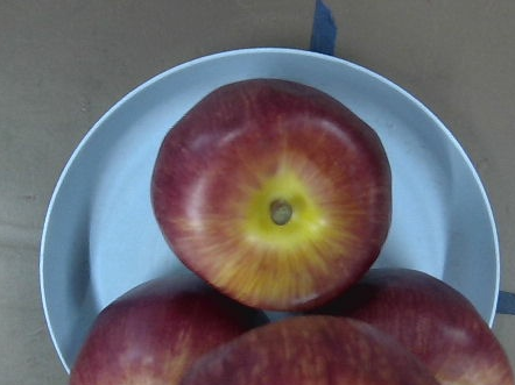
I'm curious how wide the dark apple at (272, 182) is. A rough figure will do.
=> 7 cm.
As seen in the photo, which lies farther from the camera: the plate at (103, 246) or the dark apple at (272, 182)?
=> The plate.
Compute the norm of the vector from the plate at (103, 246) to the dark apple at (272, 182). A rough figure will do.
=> 10 cm.
